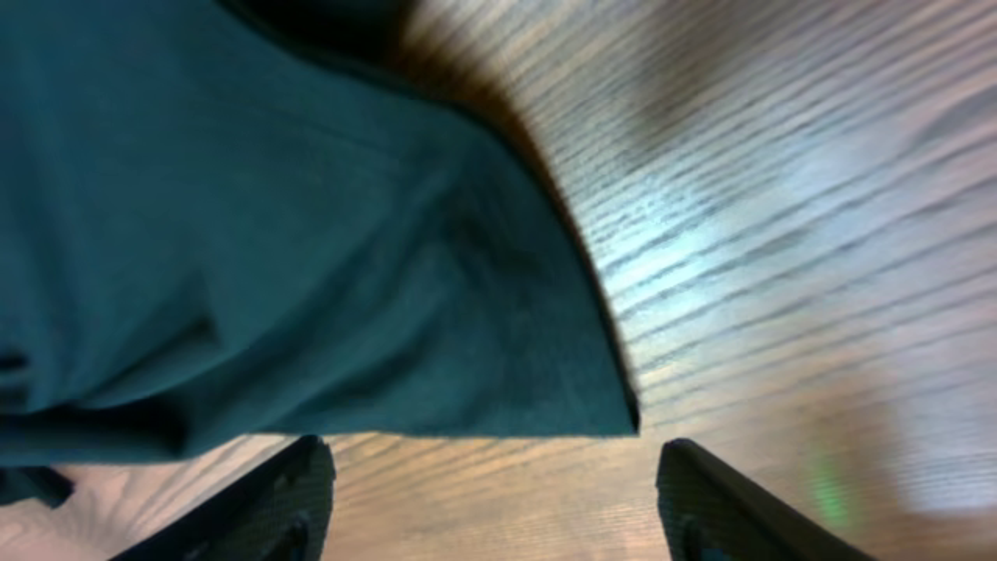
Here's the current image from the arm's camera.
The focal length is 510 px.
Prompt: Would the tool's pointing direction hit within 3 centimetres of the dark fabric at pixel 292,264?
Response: nope

